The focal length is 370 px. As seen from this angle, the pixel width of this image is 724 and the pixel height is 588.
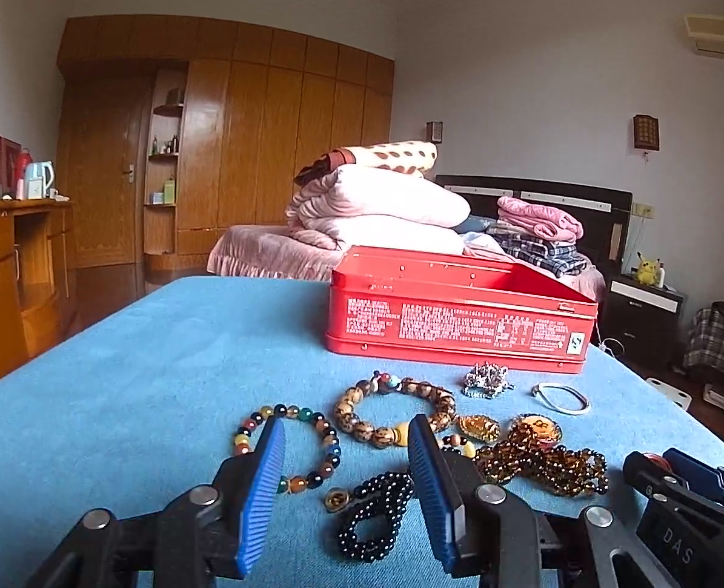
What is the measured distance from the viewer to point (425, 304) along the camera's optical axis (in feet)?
0.972

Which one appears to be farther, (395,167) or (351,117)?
(351,117)

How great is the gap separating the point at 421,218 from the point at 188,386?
1.330 m

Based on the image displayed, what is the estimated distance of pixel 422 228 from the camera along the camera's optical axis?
57.87 inches

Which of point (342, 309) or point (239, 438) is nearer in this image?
point (239, 438)

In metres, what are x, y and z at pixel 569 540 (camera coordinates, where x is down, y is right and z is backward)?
(0.053, 0.047, -0.059)

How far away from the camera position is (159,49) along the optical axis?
2.526 metres

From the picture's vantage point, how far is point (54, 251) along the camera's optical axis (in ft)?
4.863

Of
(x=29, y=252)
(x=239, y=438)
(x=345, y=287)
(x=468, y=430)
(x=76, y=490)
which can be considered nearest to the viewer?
(x=76, y=490)

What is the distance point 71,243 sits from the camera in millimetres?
1884

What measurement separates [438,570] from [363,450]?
8.3 centimetres

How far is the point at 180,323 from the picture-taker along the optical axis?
34.5 centimetres

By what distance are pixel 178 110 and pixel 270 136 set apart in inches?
38.29

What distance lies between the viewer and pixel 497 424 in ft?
0.647

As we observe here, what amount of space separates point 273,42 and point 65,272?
2.922 meters

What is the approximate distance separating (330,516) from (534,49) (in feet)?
11.545

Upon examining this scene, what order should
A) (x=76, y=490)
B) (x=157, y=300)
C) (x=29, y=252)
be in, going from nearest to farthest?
(x=76, y=490)
(x=157, y=300)
(x=29, y=252)

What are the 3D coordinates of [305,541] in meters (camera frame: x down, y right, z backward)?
(0.095, -0.021, -0.119)

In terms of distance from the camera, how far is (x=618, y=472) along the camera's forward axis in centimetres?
16.1

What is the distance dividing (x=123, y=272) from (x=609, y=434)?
3.732 meters

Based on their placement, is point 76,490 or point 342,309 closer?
point 76,490

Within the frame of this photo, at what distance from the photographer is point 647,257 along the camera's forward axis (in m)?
1.951

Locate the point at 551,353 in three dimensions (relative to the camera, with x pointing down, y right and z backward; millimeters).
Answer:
(50, 170, -300)
